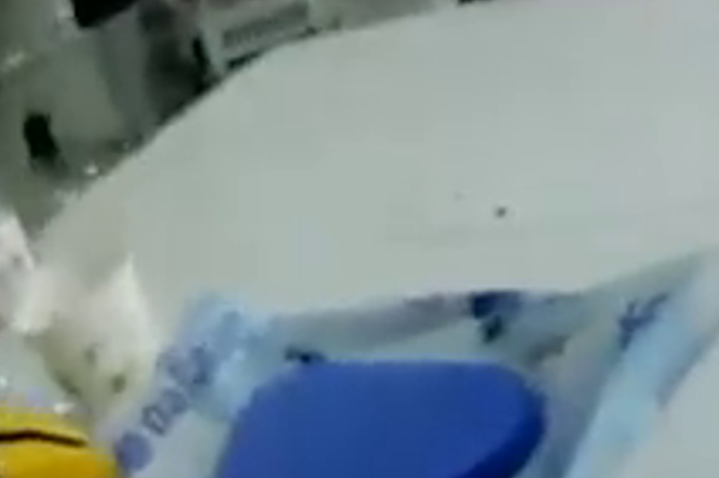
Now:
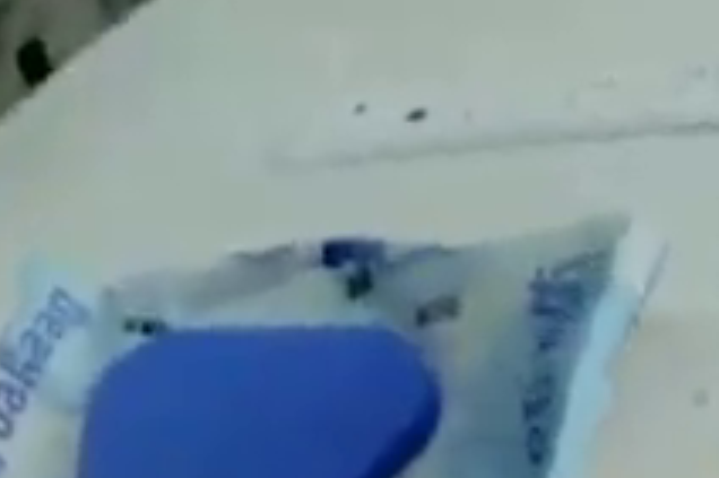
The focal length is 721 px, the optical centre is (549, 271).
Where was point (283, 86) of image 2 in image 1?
[382, 182]
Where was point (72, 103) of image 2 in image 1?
[167, 183]
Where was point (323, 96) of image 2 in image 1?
[421, 191]
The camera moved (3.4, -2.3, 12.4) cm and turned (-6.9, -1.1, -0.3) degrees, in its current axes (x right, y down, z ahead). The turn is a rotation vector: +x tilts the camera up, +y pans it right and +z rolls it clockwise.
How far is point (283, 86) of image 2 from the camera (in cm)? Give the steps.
Same point in image 1: (382, 182)
Lens distortion: too large to triangulate
Depth by eye: about 34.8 cm
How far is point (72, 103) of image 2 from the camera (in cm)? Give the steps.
Same point in image 1: (167, 183)
Lens distortion: too large to triangulate
Depth by eye: about 47.0 cm
